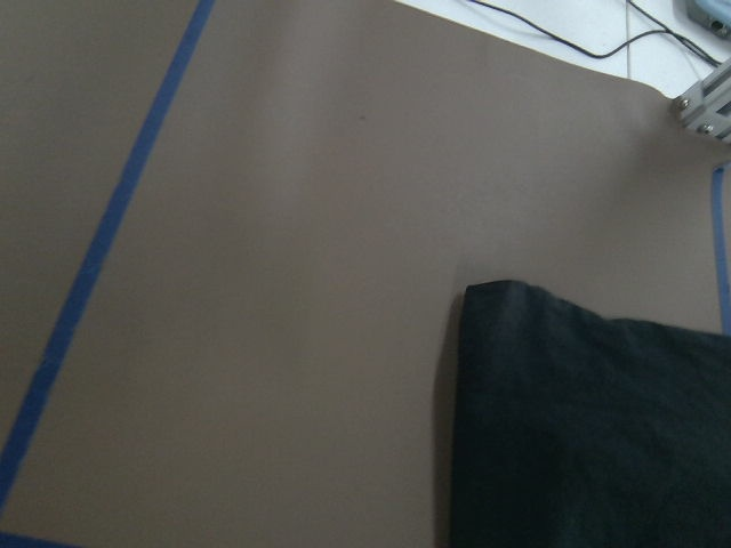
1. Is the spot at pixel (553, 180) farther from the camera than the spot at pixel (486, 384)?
yes
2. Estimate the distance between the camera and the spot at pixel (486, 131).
374 millimeters
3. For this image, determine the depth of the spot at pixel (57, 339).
260 millimeters
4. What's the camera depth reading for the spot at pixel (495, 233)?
345 millimeters
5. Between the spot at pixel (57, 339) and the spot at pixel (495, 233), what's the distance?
257 millimeters
